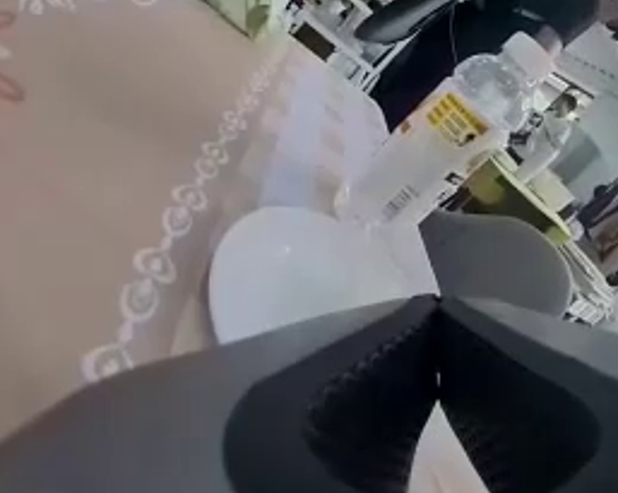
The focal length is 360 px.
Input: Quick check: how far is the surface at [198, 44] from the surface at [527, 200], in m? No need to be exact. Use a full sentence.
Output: A straight line from the surface at [198, 44] to the surface at [527, 200] would be 1.53 m long.
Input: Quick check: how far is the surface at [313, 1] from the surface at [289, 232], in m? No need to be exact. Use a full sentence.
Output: A straight line from the surface at [313, 1] to the surface at [289, 232] would be 3.28 m long.
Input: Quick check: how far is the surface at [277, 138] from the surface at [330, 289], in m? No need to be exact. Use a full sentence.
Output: A straight line from the surface at [277, 138] to the surface at [330, 289] would be 0.14 m long.
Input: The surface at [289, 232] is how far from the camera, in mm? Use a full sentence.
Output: In camera coordinates, the surface at [289, 232] has a depth of 233 mm.
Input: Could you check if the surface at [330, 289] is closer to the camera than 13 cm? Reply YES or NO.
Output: NO
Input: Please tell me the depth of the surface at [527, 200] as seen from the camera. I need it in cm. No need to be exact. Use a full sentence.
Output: The depth of the surface at [527, 200] is 141 cm.
